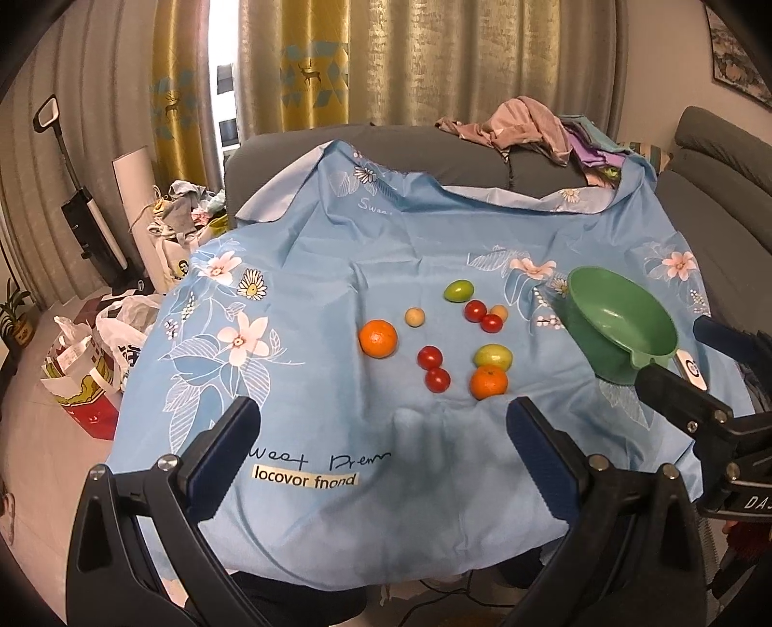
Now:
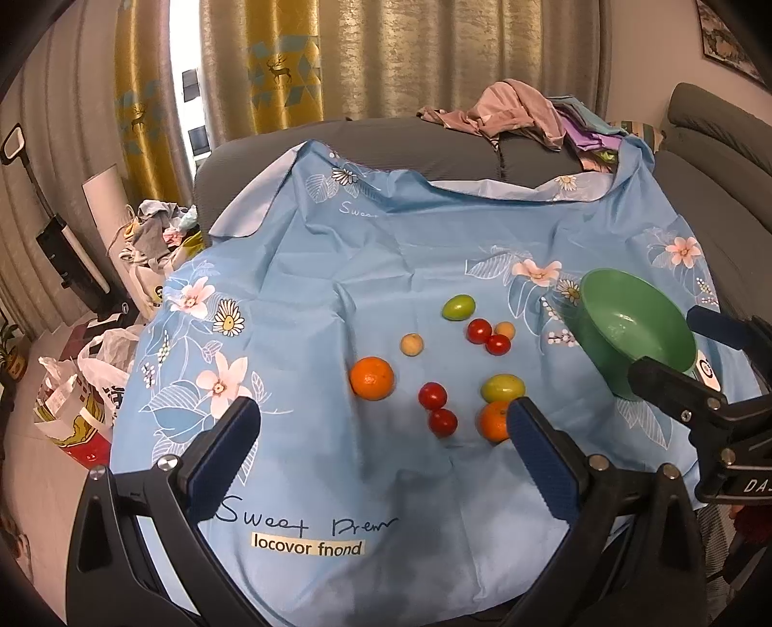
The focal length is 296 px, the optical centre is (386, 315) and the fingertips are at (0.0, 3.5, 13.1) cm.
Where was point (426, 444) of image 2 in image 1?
[420, 396]
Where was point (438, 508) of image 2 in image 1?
[427, 449]
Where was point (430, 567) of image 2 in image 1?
[416, 507]
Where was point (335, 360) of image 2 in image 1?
[346, 323]
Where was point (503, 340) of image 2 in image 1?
[497, 319]
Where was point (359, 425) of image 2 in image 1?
[363, 376]
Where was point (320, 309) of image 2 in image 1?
[336, 282]
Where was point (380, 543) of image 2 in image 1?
[373, 475]
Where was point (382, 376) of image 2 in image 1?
[387, 335]
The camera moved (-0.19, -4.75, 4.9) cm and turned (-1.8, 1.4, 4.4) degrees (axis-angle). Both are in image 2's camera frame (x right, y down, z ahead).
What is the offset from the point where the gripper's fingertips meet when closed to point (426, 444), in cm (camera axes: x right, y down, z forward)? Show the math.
Same point in image 1: (420, 396)
Lens distortion: too large to triangulate
Estimated depth ≈ 26.5 cm
Right of the camera ≈ 3.8 cm
Down from the camera ≈ 12.5 cm
Offset = (right, down, depth) - fingertips = (3.8, 12.5, 26.5) - (0.0, 3.5, 13.1) = (3.8, 9.0, 13.4) cm
Between the fingers? no
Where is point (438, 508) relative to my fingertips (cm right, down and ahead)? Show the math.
Same point in image 1: (427, 449)
Lens distortion: too large to triangulate
Estimated depth ≈ 20.1 cm
Right of the camera ≈ 4.2 cm
Down from the camera ≈ 15.6 cm
Offset = (right, down, depth) - fingertips = (4.2, 15.6, 20.1) - (0.0, 3.5, 13.1) = (4.2, 12.1, 7.0) cm
Between the fingers? no
